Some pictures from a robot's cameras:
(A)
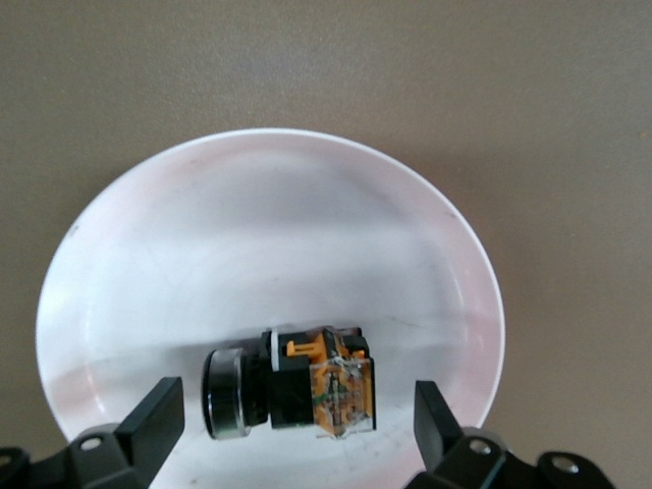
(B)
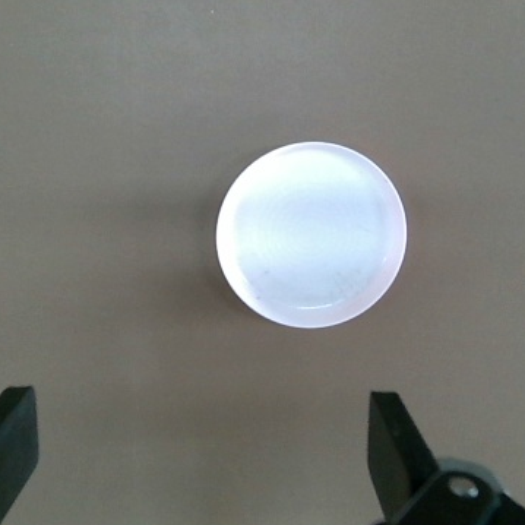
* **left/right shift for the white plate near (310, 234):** right: 8.0 cm
